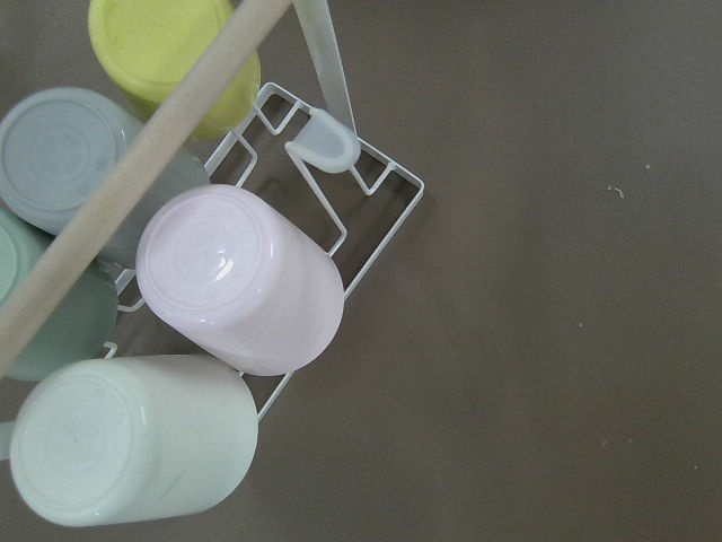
measured depth of the spot at (120, 405): 0.184 m
depth of the spot at (265, 77): 0.370 m
Euclidean the spot at (70, 136)–the spot at (16, 374): 0.109 m
far object the spot at (70, 136) vs the spot at (533, 438): the spot at (533, 438)
depth at the spot at (16, 374): 0.230 m
